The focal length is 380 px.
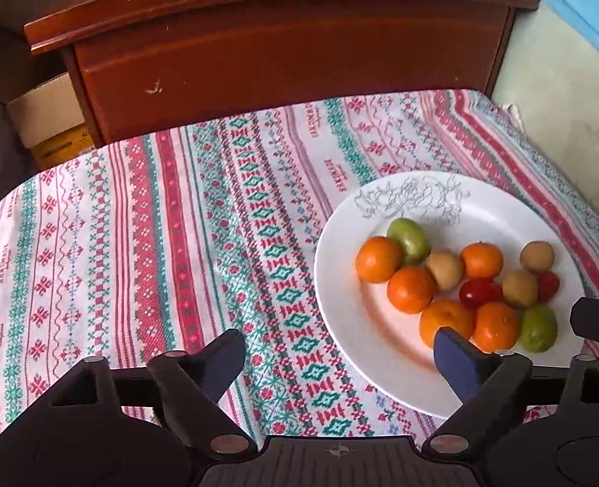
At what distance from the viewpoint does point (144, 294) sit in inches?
10.09

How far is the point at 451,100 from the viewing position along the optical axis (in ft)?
1.264

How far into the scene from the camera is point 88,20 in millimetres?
220

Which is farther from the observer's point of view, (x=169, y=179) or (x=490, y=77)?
(x=490, y=77)

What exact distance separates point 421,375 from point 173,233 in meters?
0.212

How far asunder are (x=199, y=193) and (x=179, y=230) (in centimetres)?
4.0

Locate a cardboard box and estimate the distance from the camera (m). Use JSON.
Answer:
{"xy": [43, 119], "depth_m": 0.388}

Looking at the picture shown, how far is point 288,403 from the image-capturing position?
21.2 centimetres

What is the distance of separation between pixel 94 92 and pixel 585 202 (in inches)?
19.10

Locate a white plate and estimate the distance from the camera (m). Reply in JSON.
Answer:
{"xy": [491, 209], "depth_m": 0.292}

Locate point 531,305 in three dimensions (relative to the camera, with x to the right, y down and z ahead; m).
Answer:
(0.159, 0.044, 0.221)

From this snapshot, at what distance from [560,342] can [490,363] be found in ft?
0.580

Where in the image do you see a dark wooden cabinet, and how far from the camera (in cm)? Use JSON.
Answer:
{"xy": [290, 33], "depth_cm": 29.6}

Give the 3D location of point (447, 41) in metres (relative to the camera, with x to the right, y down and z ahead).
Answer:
(0.155, -0.220, 0.339)

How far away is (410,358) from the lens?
0.219 metres

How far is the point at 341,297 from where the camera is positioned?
0.791 feet

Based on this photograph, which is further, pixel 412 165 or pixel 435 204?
pixel 412 165

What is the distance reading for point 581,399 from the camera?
0.061m

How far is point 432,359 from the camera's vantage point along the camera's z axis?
22.0 cm

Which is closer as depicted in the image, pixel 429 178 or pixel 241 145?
pixel 429 178
